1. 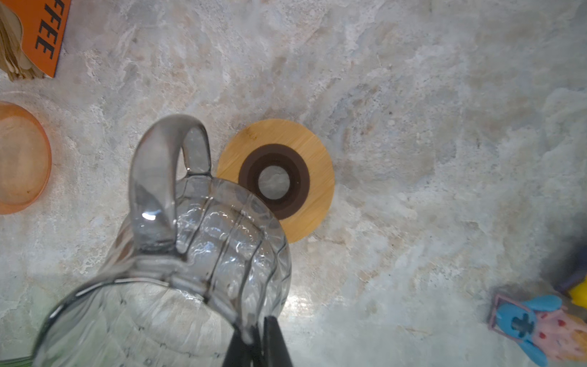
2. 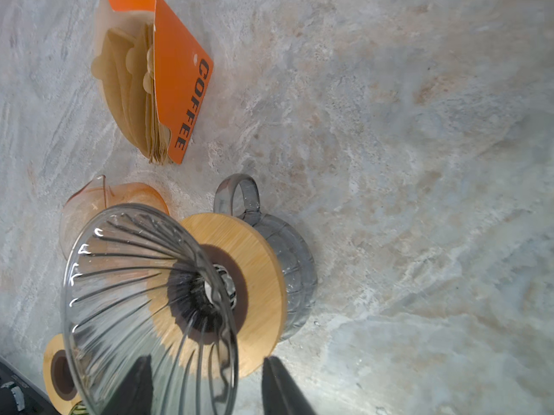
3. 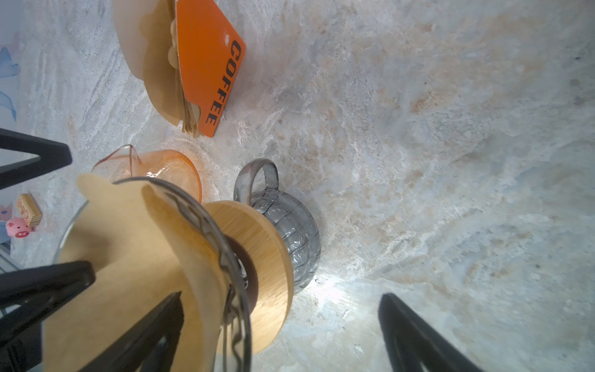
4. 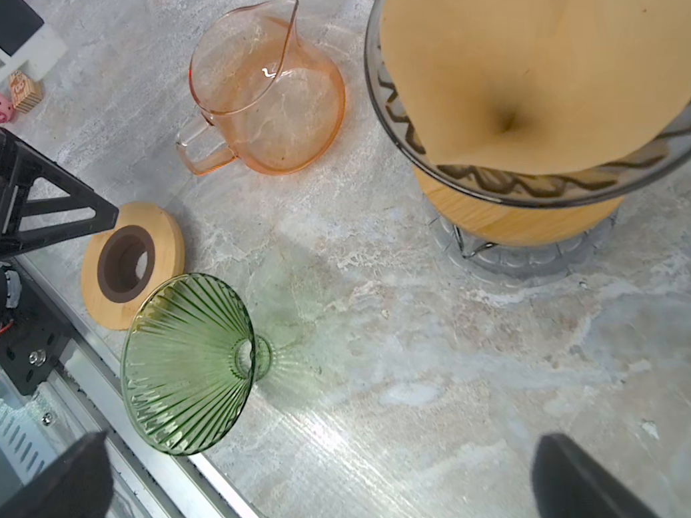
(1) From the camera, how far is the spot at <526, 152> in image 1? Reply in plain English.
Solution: Approximately 24.5 centimetres.
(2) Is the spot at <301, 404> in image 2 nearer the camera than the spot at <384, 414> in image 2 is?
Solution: Yes.
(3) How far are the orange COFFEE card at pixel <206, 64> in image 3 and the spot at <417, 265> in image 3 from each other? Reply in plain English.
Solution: 26.7 centimetres
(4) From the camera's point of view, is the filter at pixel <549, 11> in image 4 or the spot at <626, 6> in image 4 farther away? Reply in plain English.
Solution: My answer is the filter at pixel <549, 11> in image 4.
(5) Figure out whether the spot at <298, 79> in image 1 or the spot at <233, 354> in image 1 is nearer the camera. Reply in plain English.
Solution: Should be the spot at <233, 354> in image 1.
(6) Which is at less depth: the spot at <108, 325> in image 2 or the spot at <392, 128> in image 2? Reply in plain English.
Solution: the spot at <108, 325> in image 2
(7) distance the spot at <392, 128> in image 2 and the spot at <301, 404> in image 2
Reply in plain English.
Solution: About 22.9 centimetres apart.
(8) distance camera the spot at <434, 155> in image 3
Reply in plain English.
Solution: 18.9 centimetres, roughly.
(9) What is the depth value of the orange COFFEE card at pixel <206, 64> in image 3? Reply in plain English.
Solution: The orange COFFEE card at pixel <206, 64> in image 3 sits about 19.6 centimetres away.
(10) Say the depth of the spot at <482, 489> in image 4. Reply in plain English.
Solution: Around 28.1 centimetres.
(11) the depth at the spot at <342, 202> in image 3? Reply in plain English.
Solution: 21.9 centimetres, roughly.
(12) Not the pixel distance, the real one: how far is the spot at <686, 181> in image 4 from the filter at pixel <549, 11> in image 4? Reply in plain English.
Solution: Approximately 16.5 centimetres.
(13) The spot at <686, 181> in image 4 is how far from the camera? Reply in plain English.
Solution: Looks like 26.7 centimetres.
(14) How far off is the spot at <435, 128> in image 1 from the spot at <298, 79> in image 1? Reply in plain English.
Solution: Roughly 13.0 centimetres in a straight line.
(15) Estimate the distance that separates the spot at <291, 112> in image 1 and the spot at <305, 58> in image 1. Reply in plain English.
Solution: Approximately 4.9 centimetres.
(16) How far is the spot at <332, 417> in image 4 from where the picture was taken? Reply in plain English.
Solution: It's about 31.6 centimetres away.
